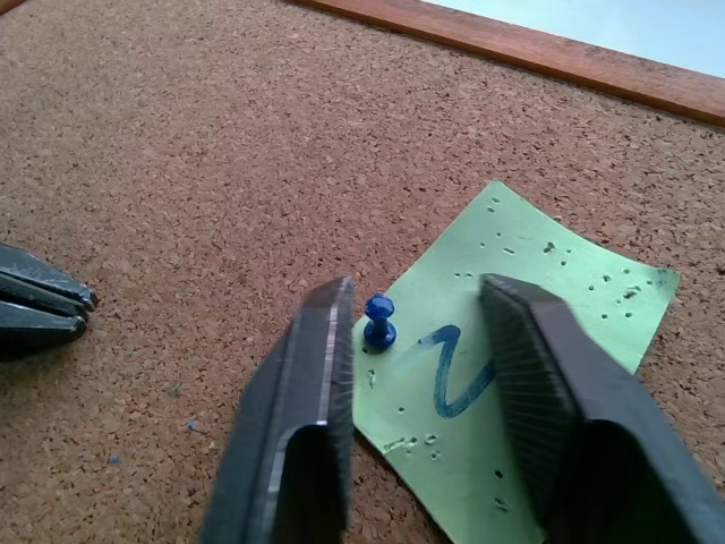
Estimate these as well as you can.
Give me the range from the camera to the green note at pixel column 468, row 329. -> Along the camera's viewing axis, the green note at pixel column 468, row 329 is 10.0cm out.
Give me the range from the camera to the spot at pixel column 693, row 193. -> Along the camera's viewing axis, the spot at pixel column 693, row 193 is 11.4cm out.
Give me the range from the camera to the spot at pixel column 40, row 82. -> Along the camera's viewing axis, the spot at pixel column 40, row 82 is 17.3cm out.
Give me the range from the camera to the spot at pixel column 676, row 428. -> Along the camera's viewing axis, the spot at pixel column 676, row 428 is 8.5cm out.
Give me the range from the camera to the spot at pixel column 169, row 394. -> Along the camera's viewing axis, the spot at pixel column 169, row 394 is 10.0cm out.
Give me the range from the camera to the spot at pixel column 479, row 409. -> Along the camera's viewing axis, the spot at pixel column 479, row 409 is 9.1cm out.
